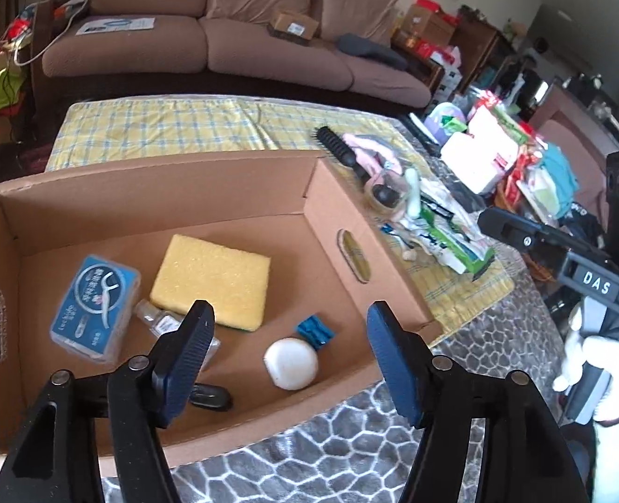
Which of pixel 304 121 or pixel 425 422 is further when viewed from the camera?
pixel 304 121

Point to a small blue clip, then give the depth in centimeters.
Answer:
(315, 331), 27.5 centimeters

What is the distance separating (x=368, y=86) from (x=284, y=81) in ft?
1.417

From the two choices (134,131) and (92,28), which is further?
(92,28)

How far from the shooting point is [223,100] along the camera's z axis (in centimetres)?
48.8

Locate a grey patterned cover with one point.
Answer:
[315,483]

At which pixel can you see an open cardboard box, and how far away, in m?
(338, 213), 0.307 m

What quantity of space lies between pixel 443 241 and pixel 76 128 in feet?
2.026

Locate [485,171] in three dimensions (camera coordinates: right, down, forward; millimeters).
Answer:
(461, -199, 626)

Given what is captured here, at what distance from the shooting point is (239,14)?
986 millimetres

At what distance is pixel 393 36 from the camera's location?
1691 millimetres

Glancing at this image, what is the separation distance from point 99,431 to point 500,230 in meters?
0.330

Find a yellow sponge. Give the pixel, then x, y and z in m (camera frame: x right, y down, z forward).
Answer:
[213, 282], at (-0.085, 0.029, 0.244)

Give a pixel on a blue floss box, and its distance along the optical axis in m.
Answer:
(96,306), 0.182 m

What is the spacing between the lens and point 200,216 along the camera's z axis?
29.6cm

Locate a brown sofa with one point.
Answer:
[222,26]

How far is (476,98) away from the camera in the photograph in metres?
0.739

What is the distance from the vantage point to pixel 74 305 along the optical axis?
0.173m

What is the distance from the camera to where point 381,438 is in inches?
9.45

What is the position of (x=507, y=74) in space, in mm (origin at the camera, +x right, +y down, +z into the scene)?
(2167, -1810, 2078)

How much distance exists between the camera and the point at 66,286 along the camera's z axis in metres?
0.202

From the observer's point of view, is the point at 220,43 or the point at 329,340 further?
the point at 220,43

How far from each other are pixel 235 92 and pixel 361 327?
0.976 meters
